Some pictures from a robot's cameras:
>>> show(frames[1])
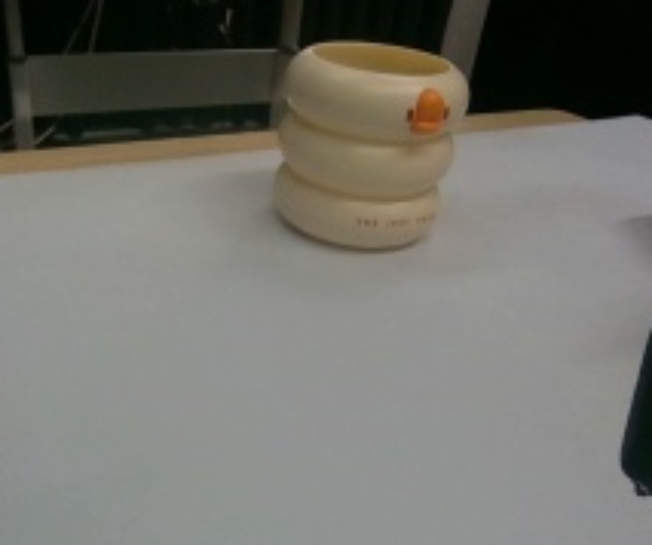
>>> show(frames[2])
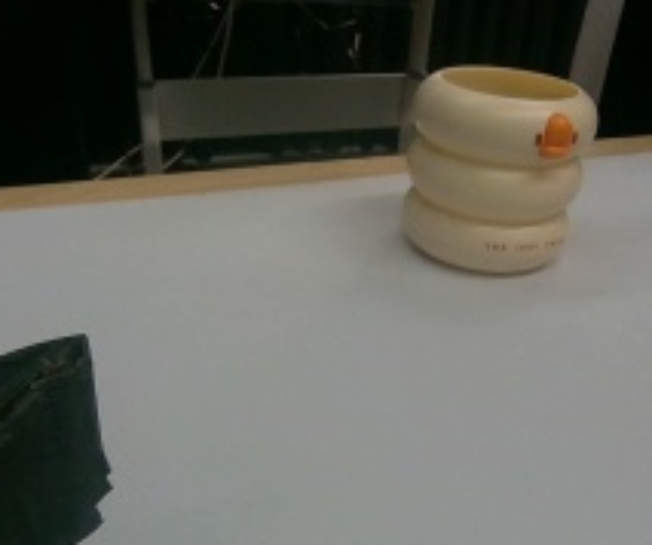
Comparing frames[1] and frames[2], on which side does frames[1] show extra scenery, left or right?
right
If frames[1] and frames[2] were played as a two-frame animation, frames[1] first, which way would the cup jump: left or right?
right
